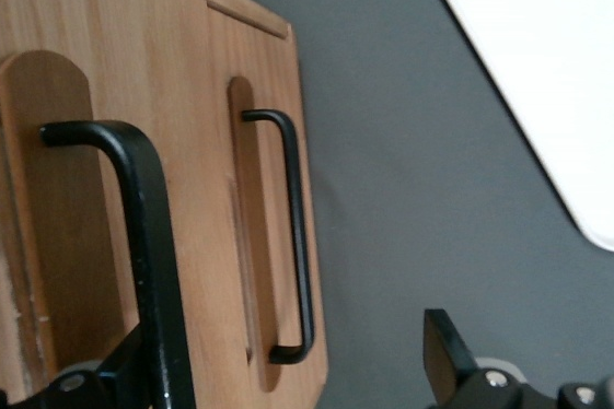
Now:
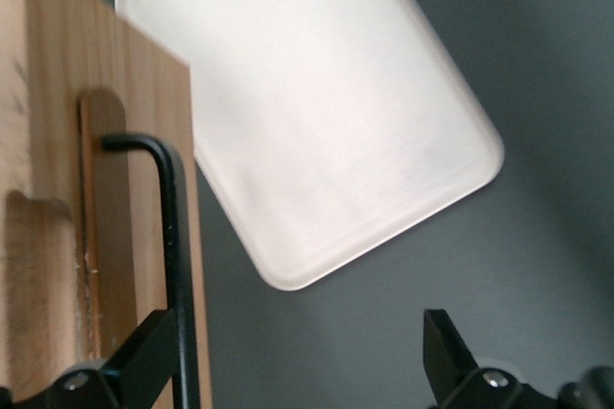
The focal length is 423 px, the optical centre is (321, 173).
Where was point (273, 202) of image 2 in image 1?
[601, 137]
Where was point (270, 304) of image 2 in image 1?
[587, 267]
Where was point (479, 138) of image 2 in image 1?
out of view
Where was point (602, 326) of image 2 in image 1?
out of view
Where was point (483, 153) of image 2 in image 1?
out of view
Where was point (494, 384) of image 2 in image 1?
on the gripper
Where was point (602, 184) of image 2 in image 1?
out of view
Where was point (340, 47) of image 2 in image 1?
out of view
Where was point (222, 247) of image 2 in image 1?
[523, 195]
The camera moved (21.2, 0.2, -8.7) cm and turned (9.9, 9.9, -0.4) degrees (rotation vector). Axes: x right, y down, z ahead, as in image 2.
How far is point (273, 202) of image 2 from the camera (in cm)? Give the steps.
In image 1: (601, 137)
Lens distortion: small
Corrected for the turn = (601, 137) rotated by (-9.9, -9.9, 0.4) degrees = (506, 212)
Shift in x = 506 - 273 = 233 px
Pixels from centre = 506 - 321 = 185 px
Depth = (focal length · move right - pixels from centre · move ahead) / shift = (423 · 21.2 - 185 · (-8.7)) / 233 = (8967.6 - (-1609.5)) / 233 = 10577.1 / 233 = 45.4 cm
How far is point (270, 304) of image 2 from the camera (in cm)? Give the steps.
In image 1: (587, 267)
Lens distortion: small
Corrected for the turn = (587, 267) rotated by (-9.9, -9.9, 0.4) degrees = (504, 337)
Shift in x = 504 - 270 = 234 px
Pixels from centre = 504 - 321 = 183 px
Depth = (focal length · move right - pixels from centre · move ahead) / shift = (423 · 21.2 - 183 · (-8.7)) / 234 = (8967.6 - (-1592.1)) / 234 = 10559.7 / 234 = 45.1 cm
